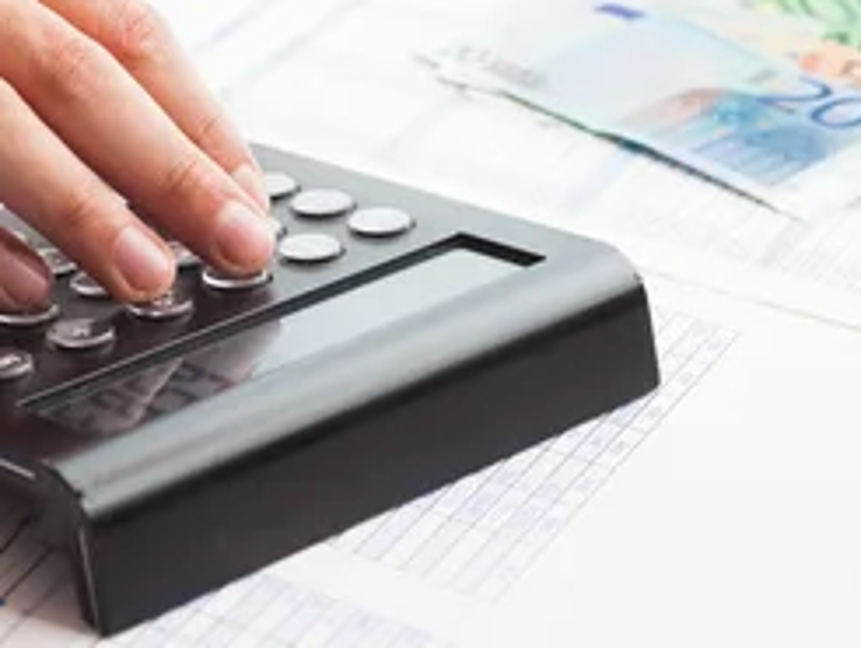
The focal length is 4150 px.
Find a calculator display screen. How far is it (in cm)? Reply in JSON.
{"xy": [278, 345], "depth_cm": 80.7}
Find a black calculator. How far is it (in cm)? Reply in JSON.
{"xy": [229, 380], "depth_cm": 79.4}
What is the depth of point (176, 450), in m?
0.771
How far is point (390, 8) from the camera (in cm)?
100.6
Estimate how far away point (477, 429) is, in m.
0.805
